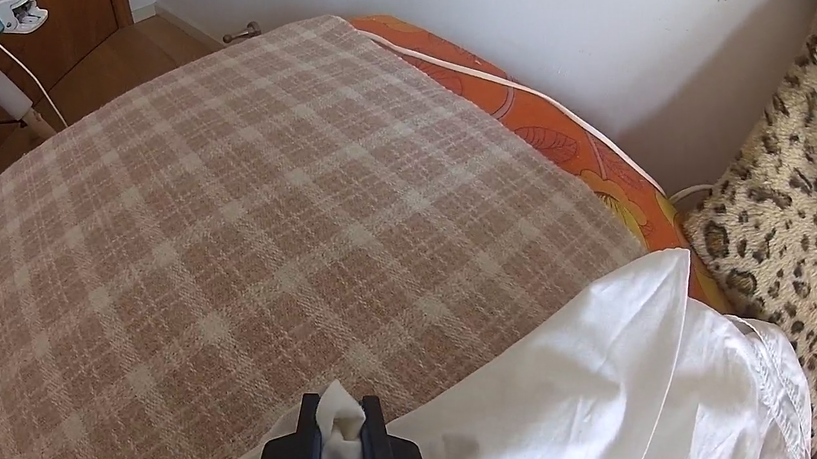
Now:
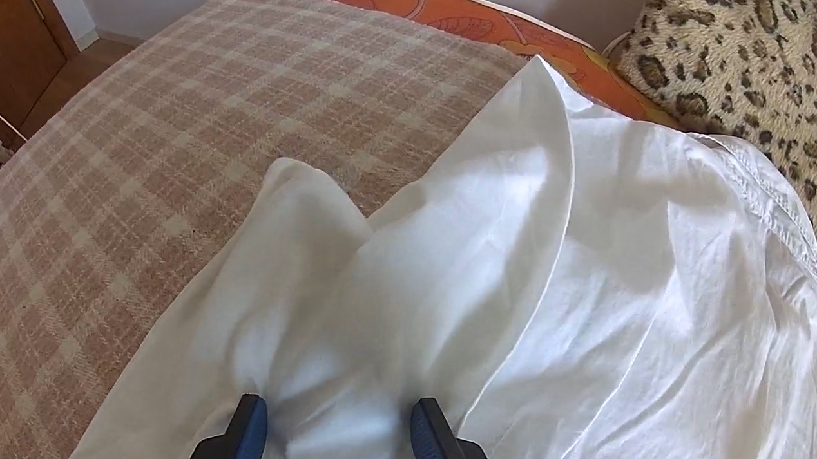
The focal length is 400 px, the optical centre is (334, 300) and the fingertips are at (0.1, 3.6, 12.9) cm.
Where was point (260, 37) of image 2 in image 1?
[338, 96]
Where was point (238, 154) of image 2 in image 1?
[296, 256]
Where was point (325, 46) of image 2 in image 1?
[407, 132]
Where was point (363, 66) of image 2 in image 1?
[447, 175]
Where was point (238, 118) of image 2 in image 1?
[301, 204]
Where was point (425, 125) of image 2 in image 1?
[500, 275]
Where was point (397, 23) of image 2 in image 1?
[486, 124]
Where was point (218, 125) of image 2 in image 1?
[277, 207]
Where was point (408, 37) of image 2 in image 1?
[495, 147]
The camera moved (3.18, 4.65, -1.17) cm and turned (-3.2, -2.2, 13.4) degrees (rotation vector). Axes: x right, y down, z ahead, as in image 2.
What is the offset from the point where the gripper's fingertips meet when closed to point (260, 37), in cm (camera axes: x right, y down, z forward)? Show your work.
Match in image 1: (338, 96)
Lens distortion: too large to triangulate
Depth by eye ≈ 23.5 cm
Right of the camera ≈ -5.2 cm
Down from the camera ≈ -18.7 cm
Offset = (right, down, depth) - fingertips = (-5.2, -18.7, 23.5) - (0.1, 3.6, 12.9) = (-5.3, -22.3, 10.6) cm
Between the fingers? no
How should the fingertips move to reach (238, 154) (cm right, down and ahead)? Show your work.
Match in image 1: (296, 256)
Lens distortion: too large to triangulate
Depth by eye ≈ 18.2 cm
Right of the camera ≈ -4.7 cm
Down from the camera ≈ -7.1 cm
Offset = (right, down, depth) - fingertips = (-4.7, -7.1, 18.2) - (0.1, 3.6, 12.9) = (-4.8, -10.7, 5.3) cm
Between the fingers? no
